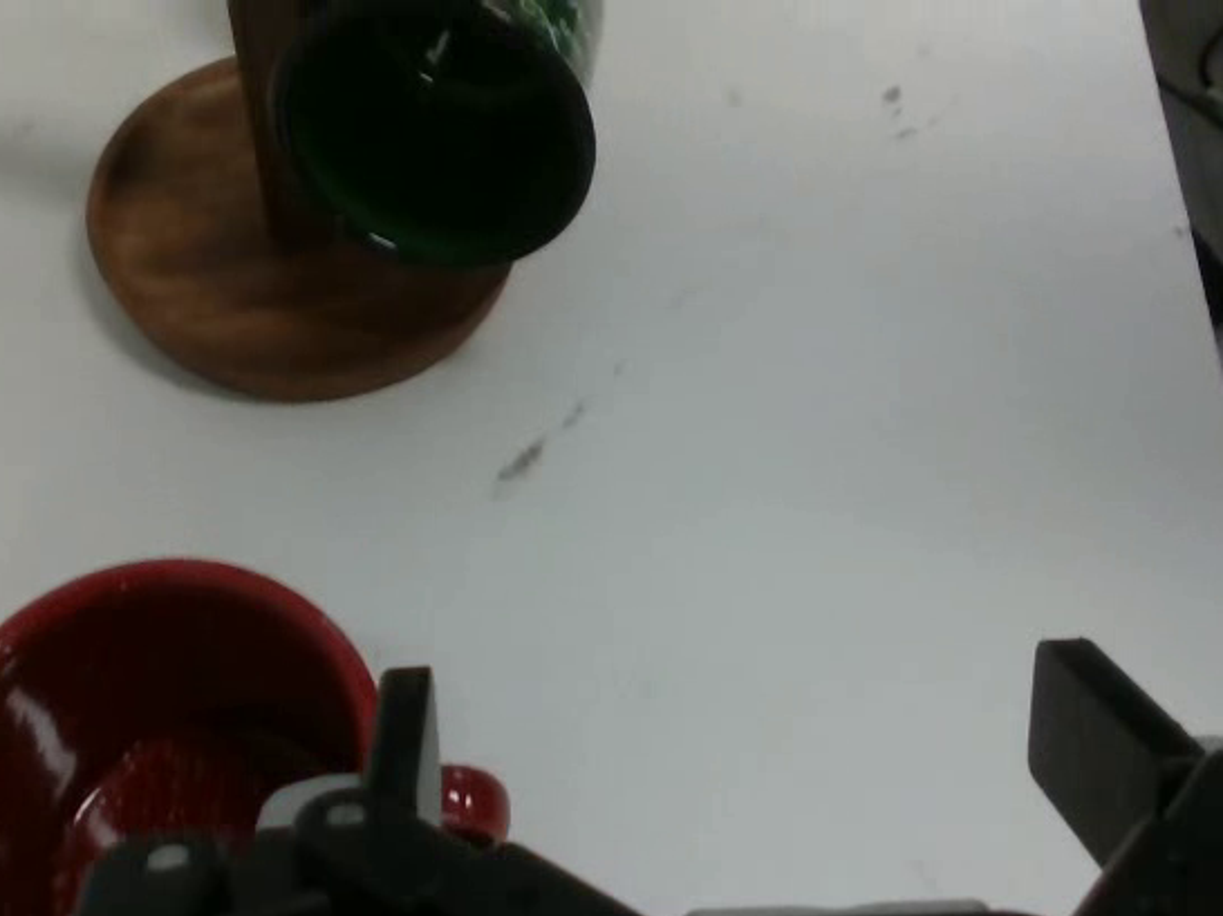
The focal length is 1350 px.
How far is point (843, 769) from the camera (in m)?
0.40
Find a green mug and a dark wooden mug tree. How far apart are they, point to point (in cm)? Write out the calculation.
Green mug: at (433, 124), depth: about 45.0 cm
Dark wooden mug tree: at (240, 278), depth: about 46.1 cm
Difference in the image plane: about 8.2 cm
Depth difference = 46.1 - 45.0 = 1.1 cm
Straight-line distance = sqrt(difference in the image plane^2 + depth difference^2) = sqrt(8.2^2 + 1.1^2) = 8.3 cm
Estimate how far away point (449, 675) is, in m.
0.41
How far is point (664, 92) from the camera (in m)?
0.51
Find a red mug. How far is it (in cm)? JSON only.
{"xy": [160, 693], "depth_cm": 36.8}
